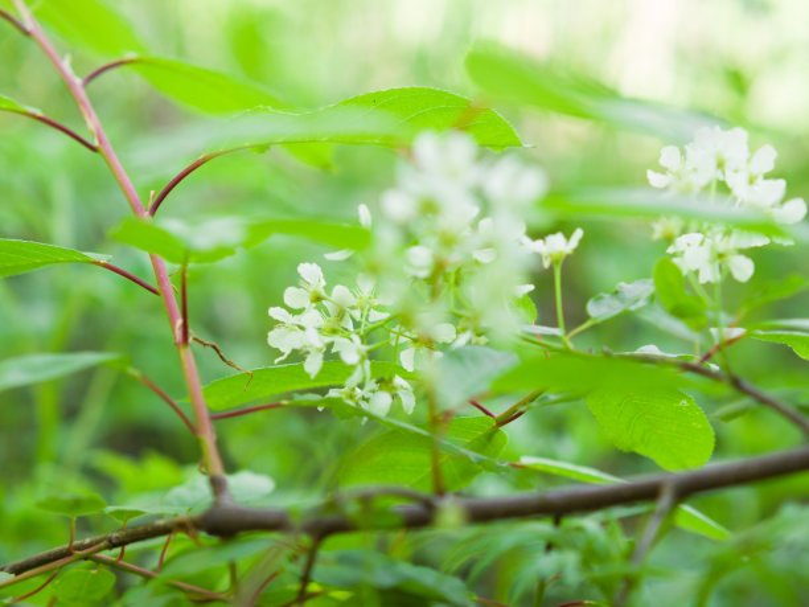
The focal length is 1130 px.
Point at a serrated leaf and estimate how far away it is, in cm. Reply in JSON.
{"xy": [226, 236], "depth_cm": 24.5}
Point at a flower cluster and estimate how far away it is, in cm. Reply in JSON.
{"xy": [424, 273], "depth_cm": 27.0}
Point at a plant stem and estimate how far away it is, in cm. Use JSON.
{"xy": [559, 302], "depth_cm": 27.9}
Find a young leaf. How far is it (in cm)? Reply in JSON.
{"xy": [575, 94], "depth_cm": 25.1}
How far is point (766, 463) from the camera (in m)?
0.241
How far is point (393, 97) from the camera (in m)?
0.311
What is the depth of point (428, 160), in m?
0.252
